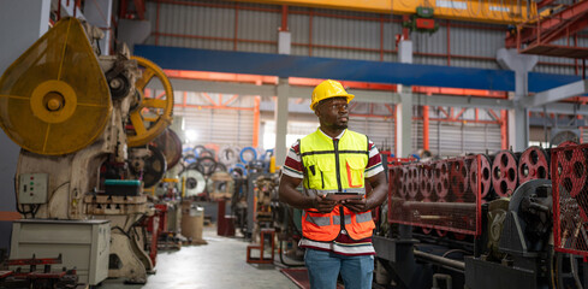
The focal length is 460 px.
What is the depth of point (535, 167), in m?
4.082
